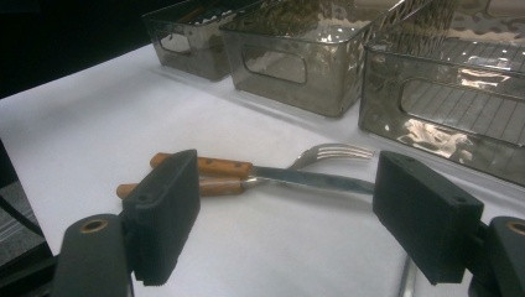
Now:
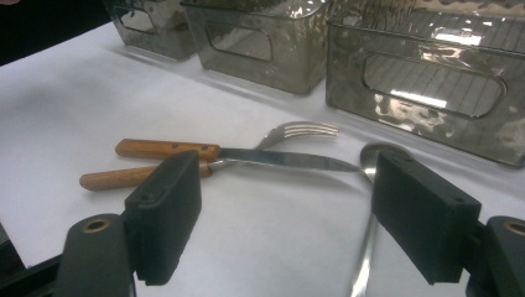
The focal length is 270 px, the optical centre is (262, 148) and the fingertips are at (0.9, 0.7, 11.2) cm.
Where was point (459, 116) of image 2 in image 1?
[502, 145]
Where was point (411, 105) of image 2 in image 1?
[449, 132]
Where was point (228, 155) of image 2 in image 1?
[261, 173]
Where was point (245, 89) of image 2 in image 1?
[277, 110]
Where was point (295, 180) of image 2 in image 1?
[328, 202]
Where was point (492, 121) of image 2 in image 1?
out of view
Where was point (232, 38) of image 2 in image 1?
[265, 61]
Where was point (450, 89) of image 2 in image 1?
[490, 118]
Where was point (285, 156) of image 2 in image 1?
[318, 177]
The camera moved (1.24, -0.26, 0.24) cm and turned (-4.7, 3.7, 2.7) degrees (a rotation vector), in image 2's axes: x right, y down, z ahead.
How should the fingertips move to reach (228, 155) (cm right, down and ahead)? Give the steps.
Same point in image 1: (261, 173)
Lens distortion: small
Without the rotation = (261, 173) rotated by (4.7, -3.7, -2.7) degrees = (244, 151)
Parallax in x = 244 - 228 = 16 px
Pixels from centre = 244 - 262 = -18 px
Depth = (focal length * move right - pixels from centre * move ahead) / parallax = (270 * 1.24 - (-18) * 0.24) / 16 = (334.8 - (-4.32)) / 16 = 339.12 / 16 = 21.2 cm
Right of the camera = (x - centre x) * depth / focal length = (228 - 262) * 21.2 / 270 = -2.7 cm
Down from the camera = (y - centre y) * depth / focal length = (155 - 148) * 21.2 / 270 = 0.5 cm
From the fingertips = (right, down, depth) - fingertips = (-2.7, 0.5, 21.2) - (0.9, 0.7, 11.2) = (-3.6, -0.2, 10.0) cm
Would the fingertips close on that exact spot? no
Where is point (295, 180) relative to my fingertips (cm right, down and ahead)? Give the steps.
Same point in image 1: (328, 202)
Lens distortion: small
Without the rotation = (328, 202) rotated by (4.7, -3.7, -2.7) degrees = (311, 176)
Parallax in x = 311 - 295 = 16 px
Pixels from centre = 311 - 262 = 49 px
Depth = (focal length * move right - pixels from centre * move ahead) / parallax = (270 * 1.24 - 49 * 0.24) / 16 = (334.8 - 11.76) / 16 = 323.04 / 16 = 20.2 cm
Right of the camera = (x - centre x) * depth / focal length = (295 - 262) * 20.2 / 270 = 2.5 cm
Down from the camera = (y - centre y) * depth / focal length = (180 - 148) * 20.2 / 270 = 2.4 cm
From the fingertips = (right, down, depth) - fingertips = (2.5, 2.4, 20.2) - (0.9, 0.7, 11.2) = (1.6, 1.7, 9.0) cm
Would the fingertips close on that exact spot? no
